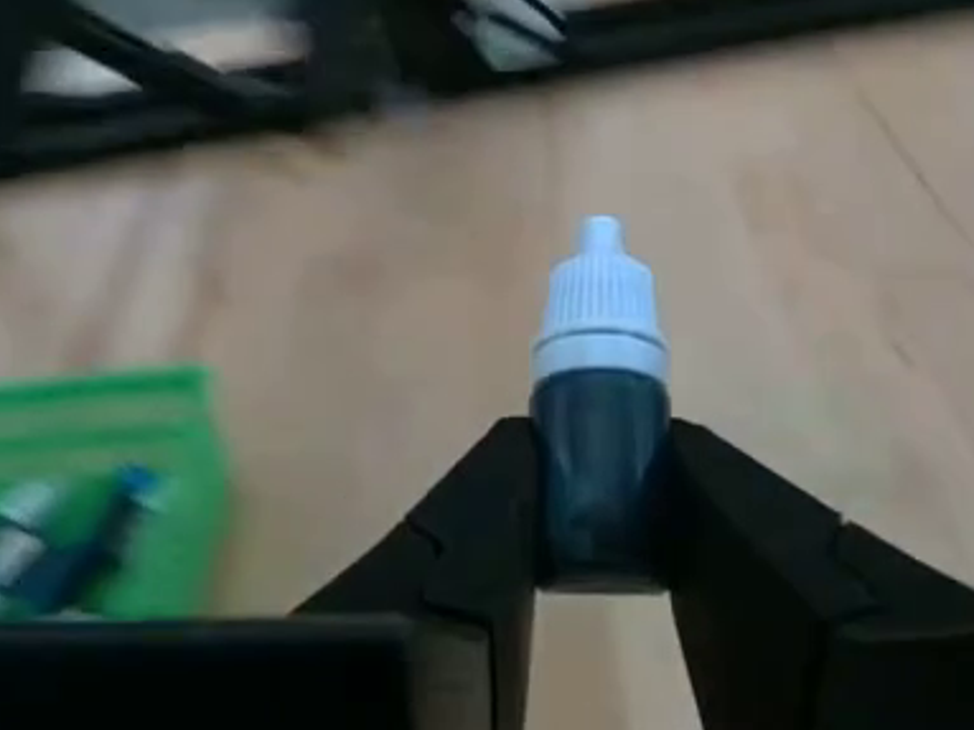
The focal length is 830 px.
### Up or down, and how much, to bring the fingers in line with the white cap at (601, 331) in the wrist camera picture, in inches?
up: 0.7 in

### Could you estimate how far the white cap at (601, 331) is from the camera, in inches?
4.0 in

